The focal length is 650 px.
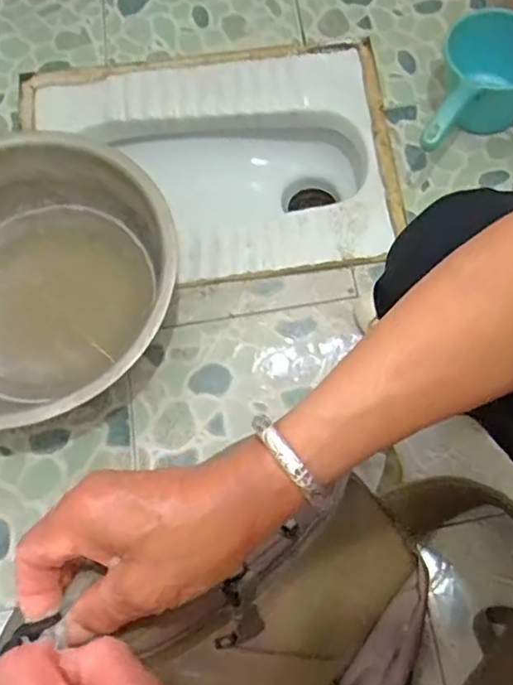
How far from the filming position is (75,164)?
833mm

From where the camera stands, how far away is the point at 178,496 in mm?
291

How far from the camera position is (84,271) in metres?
0.879

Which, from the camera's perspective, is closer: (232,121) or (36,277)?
(36,277)

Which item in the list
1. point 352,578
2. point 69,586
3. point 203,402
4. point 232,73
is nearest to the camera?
point 69,586

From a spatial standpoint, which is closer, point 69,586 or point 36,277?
point 69,586

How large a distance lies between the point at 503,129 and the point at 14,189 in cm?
66.6

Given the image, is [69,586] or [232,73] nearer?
[69,586]

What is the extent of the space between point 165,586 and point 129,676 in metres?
0.040

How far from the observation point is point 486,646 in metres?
0.668

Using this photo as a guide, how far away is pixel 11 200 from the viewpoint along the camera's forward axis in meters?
0.882

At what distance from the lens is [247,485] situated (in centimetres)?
28.8

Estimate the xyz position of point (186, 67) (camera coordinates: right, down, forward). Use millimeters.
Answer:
(-102, -422, 1018)

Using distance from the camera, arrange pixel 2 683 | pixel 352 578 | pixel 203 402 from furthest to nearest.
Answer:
1. pixel 203 402
2. pixel 352 578
3. pixel 2 683

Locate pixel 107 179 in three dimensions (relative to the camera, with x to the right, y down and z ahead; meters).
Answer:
(-0.178, -0.202, 0.834)

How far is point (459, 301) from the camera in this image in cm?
28.4

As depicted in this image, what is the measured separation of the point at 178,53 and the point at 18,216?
1.163 feet

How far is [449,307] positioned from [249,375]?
54.5cm

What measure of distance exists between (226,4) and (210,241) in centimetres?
42.4

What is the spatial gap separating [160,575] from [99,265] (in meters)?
0.654

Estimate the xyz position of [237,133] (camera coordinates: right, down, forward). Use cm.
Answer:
(-2.5, -32.5, 102.2)

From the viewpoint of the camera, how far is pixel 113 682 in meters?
0.280

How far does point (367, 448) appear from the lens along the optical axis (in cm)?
29.5
